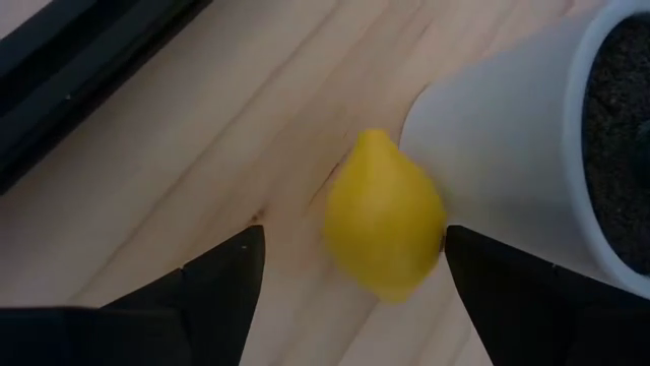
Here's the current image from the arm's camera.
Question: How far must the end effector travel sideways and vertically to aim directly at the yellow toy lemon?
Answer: 0.9 centimeters right / 1.0 centimeters up

